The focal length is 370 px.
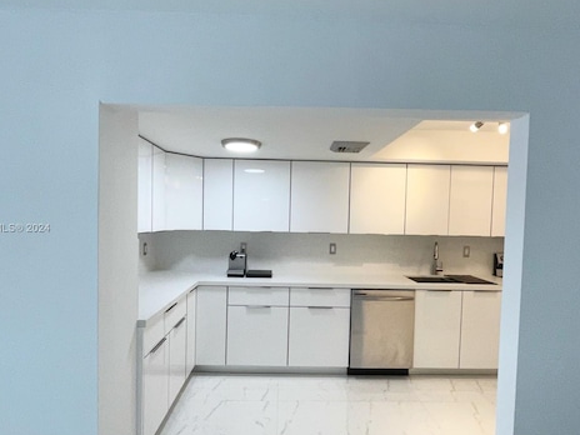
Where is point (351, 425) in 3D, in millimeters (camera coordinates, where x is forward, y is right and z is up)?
(2631, 443, -1491)

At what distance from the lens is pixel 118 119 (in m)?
1.78

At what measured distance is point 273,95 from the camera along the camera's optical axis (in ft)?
5.38

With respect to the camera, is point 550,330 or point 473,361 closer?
point 550,330

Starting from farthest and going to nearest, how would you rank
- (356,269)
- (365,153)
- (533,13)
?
(356,269)
(365,153)
(533,13)

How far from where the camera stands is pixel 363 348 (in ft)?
11.3

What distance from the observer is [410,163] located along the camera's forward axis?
3688 millimetres

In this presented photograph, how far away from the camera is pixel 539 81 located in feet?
5.46

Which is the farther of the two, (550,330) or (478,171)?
(478,171)

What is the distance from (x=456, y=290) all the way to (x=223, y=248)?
237cm

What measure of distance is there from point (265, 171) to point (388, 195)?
4.07 ft

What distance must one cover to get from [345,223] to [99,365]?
8.52 ft

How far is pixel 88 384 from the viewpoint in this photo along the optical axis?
160 cm

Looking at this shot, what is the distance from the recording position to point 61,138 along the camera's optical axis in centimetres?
159

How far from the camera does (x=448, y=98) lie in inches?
64.9

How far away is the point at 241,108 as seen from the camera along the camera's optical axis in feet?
5.43

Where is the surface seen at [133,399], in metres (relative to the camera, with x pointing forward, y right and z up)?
(2.00, -0.85, -0.99)

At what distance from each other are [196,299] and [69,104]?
2.15m

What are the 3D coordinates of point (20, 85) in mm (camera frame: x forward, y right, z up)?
(1590, -1133, 553)

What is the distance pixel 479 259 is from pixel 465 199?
81 centimetres

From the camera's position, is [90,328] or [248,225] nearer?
[90,328]

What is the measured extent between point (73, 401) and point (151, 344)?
23.6 inches

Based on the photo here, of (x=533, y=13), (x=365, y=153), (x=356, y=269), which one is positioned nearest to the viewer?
(x=533, y=13)
